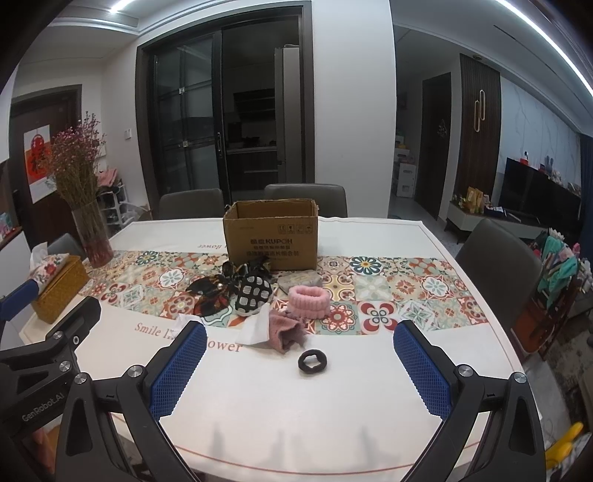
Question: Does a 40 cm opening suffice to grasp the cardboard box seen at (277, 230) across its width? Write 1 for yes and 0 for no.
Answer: 1

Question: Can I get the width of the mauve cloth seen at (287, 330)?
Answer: The true width of the mauve cloth seen at (287, 330) is 6.5 cm.

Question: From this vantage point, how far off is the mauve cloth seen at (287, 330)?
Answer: Measured from the camera, the mauve cloth seen at (287, 330) is 38.6 cm away.

